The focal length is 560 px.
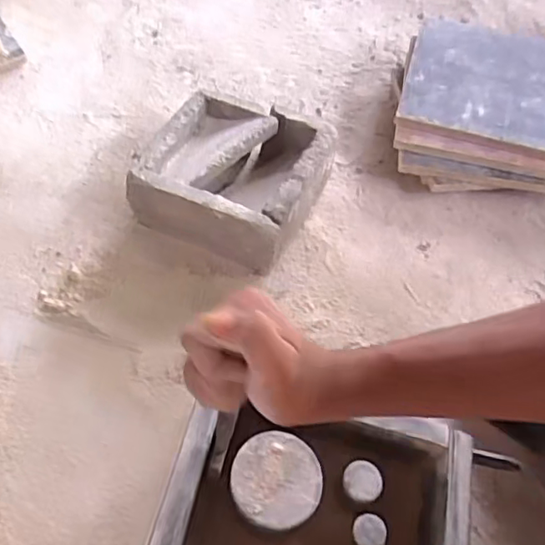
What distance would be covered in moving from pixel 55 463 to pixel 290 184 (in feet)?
1.304

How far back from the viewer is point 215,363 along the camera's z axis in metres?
0.335

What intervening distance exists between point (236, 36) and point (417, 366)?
76.0cm

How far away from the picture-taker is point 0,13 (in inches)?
35.06

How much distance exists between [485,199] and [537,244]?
0.093 metres

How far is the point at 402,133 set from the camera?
0.774m

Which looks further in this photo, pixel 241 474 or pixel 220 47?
pixel 220 47

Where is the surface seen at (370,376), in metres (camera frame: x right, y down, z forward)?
(0.060, 0.064, 0.361)

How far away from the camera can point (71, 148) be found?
79.3cm

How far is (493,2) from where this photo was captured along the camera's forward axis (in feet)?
3.608

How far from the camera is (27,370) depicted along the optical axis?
0.628 metres

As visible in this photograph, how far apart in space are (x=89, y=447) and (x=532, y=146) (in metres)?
0.664

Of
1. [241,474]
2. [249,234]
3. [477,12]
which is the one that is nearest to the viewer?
[241,474]

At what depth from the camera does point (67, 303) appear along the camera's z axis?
67.2 centimetres

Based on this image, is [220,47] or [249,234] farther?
[220,47]

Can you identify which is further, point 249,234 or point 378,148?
point 378,148

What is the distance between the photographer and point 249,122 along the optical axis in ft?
2.389

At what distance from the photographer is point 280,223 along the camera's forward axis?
660 millimetres

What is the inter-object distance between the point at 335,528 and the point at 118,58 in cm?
74.5

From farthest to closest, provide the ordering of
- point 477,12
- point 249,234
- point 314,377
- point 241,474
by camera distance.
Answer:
point 477,12 > point 249,234 > point 241,474 > point 314,377

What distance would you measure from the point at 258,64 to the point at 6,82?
400mm

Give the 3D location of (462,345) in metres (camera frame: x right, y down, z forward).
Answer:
(0.119, 0.045, 0.367)

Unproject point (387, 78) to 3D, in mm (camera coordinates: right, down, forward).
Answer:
(190, -322, 926)
